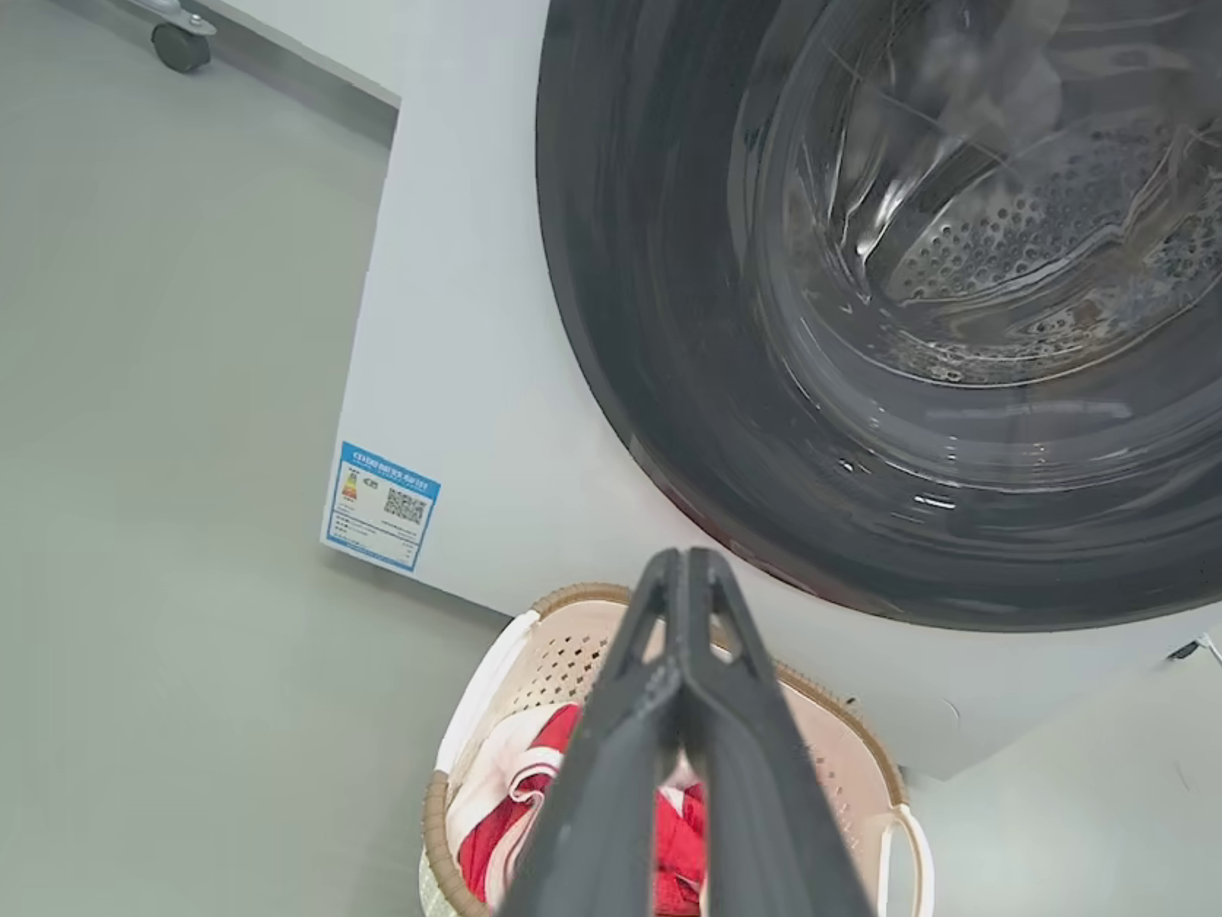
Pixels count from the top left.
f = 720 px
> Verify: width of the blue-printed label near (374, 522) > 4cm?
yes
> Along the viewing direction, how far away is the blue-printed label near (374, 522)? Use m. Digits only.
0.523
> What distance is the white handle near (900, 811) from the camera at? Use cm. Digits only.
48.9
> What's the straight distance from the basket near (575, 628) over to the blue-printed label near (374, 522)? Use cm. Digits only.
17.1
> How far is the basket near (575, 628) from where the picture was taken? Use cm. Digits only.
49.9
